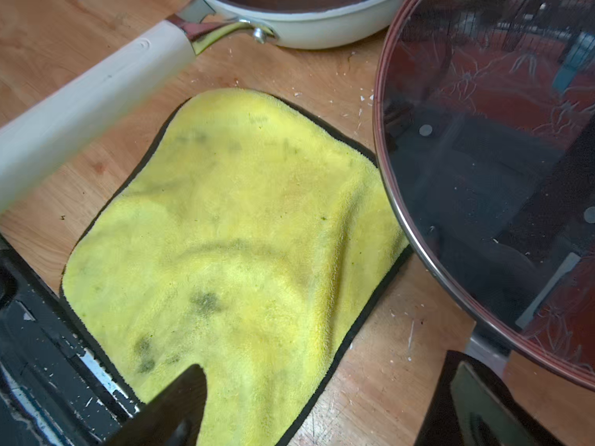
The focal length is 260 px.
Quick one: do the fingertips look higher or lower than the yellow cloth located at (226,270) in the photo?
lower
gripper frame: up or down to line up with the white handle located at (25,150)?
up
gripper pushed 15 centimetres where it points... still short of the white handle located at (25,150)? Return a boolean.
false
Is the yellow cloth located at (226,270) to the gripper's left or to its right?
left
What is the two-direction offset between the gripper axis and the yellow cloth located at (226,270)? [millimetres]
left: 102 millimetres, down: 57 millimetres
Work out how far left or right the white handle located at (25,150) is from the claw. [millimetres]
left: 186 millimetres
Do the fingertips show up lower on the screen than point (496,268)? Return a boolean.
true
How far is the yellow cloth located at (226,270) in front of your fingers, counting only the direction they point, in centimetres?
about 14.3 centimetres
